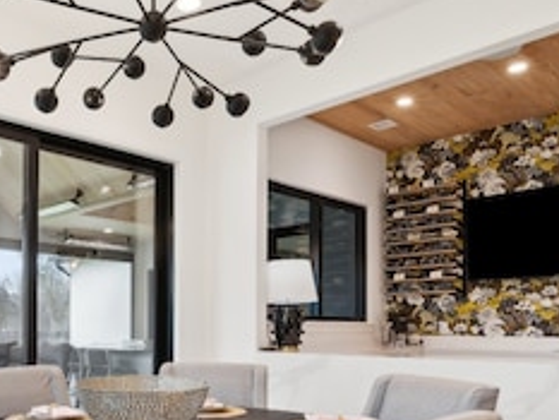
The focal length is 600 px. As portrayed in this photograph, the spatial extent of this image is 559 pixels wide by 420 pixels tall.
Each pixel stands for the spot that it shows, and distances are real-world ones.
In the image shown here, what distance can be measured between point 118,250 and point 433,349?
2.65m

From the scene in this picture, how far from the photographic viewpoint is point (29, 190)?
10.9 ft

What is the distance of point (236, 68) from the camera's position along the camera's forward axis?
4.16 metres

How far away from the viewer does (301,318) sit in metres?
4.50

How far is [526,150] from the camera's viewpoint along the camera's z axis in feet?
16.7

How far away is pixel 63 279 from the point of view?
3.53 metres

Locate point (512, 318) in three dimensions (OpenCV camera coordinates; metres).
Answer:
(1.59, 0.83, 4.96)

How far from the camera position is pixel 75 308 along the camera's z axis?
360cm

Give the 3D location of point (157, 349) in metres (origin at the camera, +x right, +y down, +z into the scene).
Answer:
(-0.84, 0.96, 4.03)

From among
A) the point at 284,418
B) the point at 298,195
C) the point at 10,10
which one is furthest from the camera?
the point at 298,195

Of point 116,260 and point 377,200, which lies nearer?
point 116,260

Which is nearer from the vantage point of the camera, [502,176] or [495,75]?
[495,75]

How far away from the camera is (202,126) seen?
4.47 m

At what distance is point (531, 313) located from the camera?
491 centimetres

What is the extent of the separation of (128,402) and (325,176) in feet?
12.1

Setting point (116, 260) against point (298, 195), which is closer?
point (116, 260)

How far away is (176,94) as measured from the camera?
171 inches

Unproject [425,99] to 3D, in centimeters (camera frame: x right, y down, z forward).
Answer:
(85, -67, 448)

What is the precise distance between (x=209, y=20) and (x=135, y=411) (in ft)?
8.59

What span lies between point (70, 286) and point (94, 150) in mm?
903

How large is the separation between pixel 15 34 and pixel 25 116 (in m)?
0.46

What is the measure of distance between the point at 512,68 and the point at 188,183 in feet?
6.49

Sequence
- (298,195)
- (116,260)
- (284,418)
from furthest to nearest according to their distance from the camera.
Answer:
1. (298,195)
2. (116,260)
3. (284,418)
